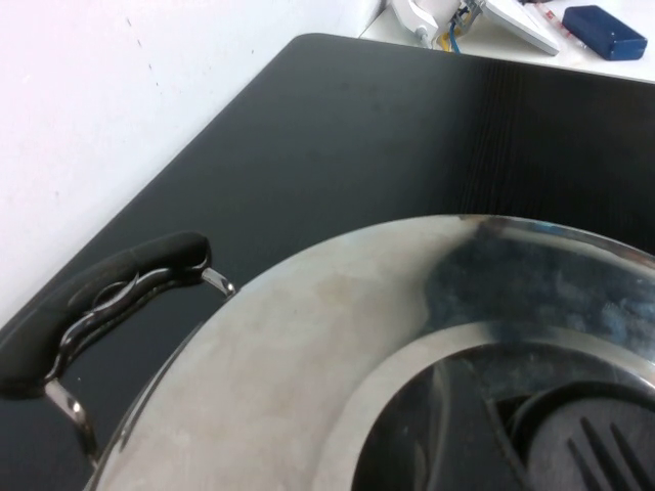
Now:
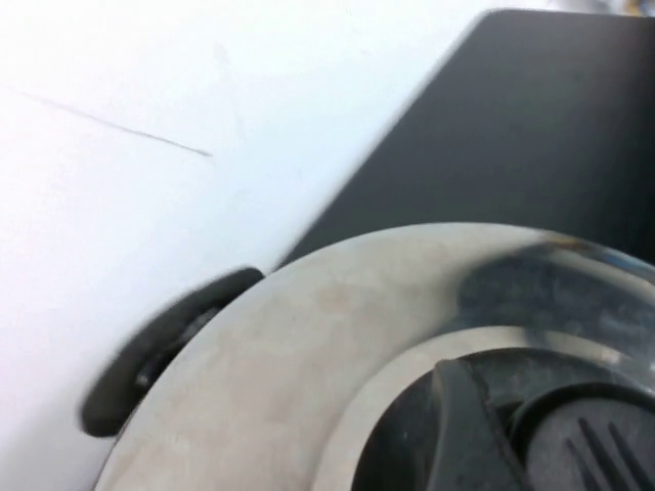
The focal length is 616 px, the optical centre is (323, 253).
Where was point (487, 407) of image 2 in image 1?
on the gripper
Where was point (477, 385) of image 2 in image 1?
on the gripper
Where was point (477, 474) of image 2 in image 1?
on the gripper
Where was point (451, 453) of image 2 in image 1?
on the gripper
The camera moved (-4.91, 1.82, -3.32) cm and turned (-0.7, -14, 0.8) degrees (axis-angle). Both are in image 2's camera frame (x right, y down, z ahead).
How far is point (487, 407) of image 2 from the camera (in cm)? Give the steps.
In image 1: it moves with the camera, so can't triangulate
Estimated depth ≈ 9.2 cm
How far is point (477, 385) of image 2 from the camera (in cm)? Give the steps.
In image 1: it moves with the camera, so can't triangulate
Estimated depth ≈ 10.0 cm
